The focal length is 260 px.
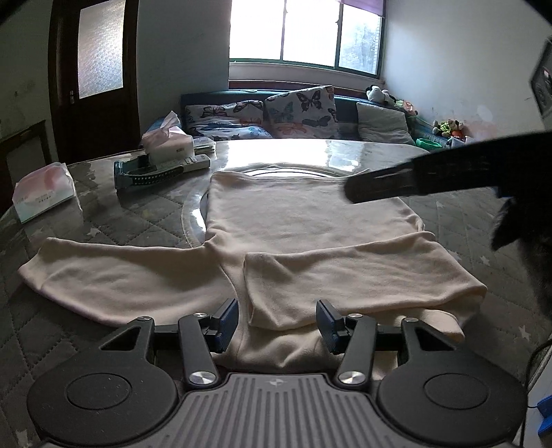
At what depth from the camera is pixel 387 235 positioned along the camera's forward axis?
0.298m

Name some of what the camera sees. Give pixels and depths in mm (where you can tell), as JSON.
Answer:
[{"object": "tissue pack", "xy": [45, 192]}, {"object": "tabletop", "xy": [138, 213], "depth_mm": 308}, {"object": "folded sleeve", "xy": [358, 272], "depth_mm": 228}]

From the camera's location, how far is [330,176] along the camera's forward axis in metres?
0.443

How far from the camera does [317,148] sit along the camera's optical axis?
58.7 centimetres

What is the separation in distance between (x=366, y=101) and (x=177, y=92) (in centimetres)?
179.6

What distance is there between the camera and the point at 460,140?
1.714m

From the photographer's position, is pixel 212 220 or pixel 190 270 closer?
pixel 190 270

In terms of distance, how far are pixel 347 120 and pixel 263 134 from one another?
0.940 m

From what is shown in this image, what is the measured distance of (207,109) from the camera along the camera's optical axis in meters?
1.711

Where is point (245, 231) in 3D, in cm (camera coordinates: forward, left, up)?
(28.9, 3.7, 1.3)

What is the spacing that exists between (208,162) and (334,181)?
22.4 cm

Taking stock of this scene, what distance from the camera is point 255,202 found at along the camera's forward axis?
13.57 inches

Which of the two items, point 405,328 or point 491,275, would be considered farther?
point 491,275

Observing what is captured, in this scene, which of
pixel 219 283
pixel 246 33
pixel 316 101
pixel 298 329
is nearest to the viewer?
pixel 298 329

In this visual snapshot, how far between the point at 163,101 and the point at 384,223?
2105mm

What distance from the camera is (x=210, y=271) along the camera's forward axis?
0.738 feet

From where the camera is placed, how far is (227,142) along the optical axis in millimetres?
591

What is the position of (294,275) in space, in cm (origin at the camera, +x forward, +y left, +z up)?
(21.4, -1.3, -2.7)
